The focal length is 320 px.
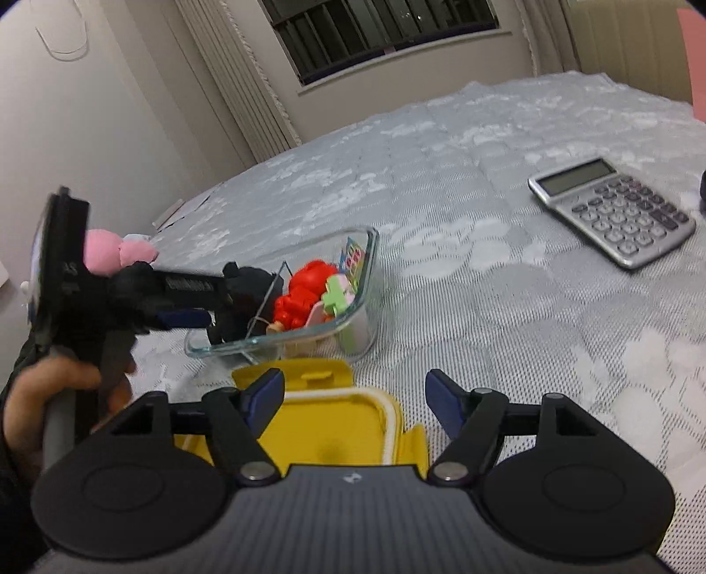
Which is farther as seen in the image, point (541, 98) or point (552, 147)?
point (541, 98)

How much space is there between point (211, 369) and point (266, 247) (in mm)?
249

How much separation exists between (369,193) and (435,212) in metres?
0.163

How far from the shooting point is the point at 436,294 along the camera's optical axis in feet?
0.923

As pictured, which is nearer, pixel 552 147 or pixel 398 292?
pixel 398 292

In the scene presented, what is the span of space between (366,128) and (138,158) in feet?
3.490

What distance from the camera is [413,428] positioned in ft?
0.591

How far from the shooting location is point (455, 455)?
0.062m

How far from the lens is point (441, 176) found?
466mm

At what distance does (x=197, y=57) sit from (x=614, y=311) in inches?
96.77

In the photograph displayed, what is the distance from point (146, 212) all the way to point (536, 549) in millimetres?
1580

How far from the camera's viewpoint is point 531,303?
0.227 meters

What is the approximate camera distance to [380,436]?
196mm

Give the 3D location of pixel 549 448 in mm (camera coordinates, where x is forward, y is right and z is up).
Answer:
(58, 44, -34)

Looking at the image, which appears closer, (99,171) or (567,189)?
(567,189)

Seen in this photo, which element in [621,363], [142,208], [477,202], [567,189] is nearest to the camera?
[621,363]

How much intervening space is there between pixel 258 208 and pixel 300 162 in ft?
0.986

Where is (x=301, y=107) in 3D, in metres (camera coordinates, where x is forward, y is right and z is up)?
(1.889, -0.336, 1.250)

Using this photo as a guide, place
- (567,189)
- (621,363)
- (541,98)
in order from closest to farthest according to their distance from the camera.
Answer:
1. (621,363)
2. (567,189)
3. (541,98)

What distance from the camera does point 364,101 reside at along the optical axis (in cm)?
182.9

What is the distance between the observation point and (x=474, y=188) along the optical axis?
0.401 metres

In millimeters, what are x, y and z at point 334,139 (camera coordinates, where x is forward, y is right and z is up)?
(1048, -61, 547)

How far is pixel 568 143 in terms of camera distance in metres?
0.400
